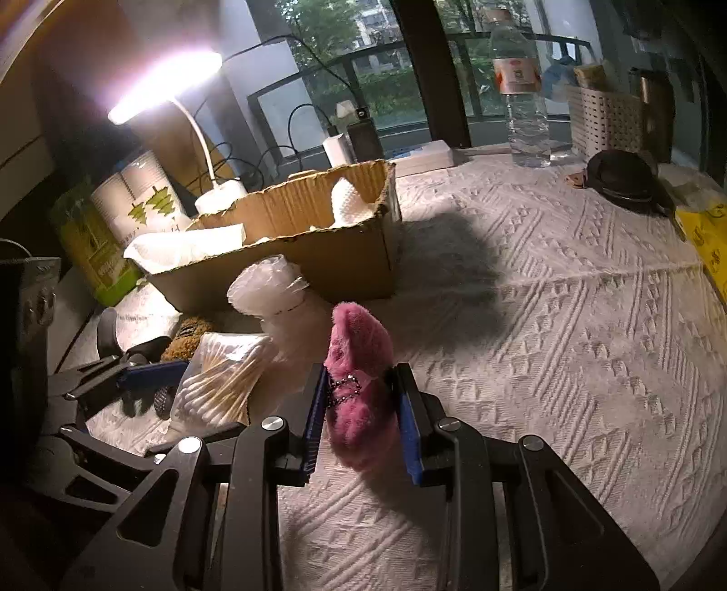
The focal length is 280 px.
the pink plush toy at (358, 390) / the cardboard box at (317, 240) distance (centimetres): 10
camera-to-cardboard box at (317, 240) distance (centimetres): 17
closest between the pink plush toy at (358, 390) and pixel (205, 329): pink plush toy at (358, 390)
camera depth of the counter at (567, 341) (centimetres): 13
